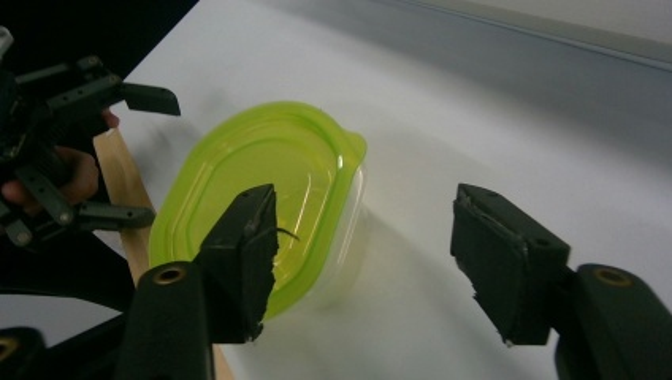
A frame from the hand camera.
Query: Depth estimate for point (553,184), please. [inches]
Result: 6.1 in
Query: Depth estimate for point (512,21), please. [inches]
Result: 7.5 in
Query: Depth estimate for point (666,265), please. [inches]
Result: 5.0 in
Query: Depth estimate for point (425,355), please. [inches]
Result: 5.9 in
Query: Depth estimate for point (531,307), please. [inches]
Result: 2.7 in
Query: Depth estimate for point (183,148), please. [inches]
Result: 11.9 in
